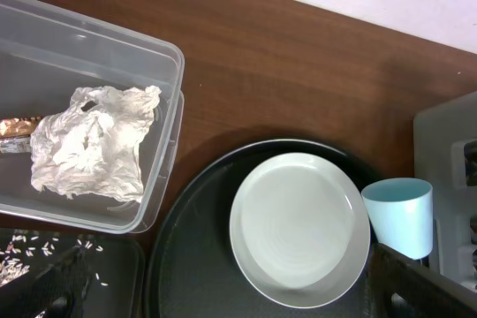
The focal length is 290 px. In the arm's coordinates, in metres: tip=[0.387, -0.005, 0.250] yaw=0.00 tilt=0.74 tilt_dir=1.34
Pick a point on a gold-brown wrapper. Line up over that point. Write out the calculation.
Gold-brown wrapper: pixel (2, 136)
Going straight down, the gripper lands at: (186, 242)
Gap right in the image ~ -0.198 m
Gap up in the image ~ 0.106 m
Image right, in the arm's axes = (cos(yaw), sin(yaw)) = (cos(0.00), sin(0.00)) = (1.000, 0.000)
Image up, in the arm's axes = (-sin(yaw), cos(yaw)) = (0.000, 1.000)
Move = gap right * image right + gap up * image up = -0.198 * (1.000, 0.000) + 0.106 * (0.000, 1.000) = (-0.198, 0.106) m
New position = tip + move = (0.387, -0.005) + (-0.198, 0.106) = (0.189, 0.101) m
Length of the move = sqrt((-0.198)**2 + 0.106**2) = 0.225 m
Already lined up (within 0.02 m)? 0.225 >= 0.02, so no
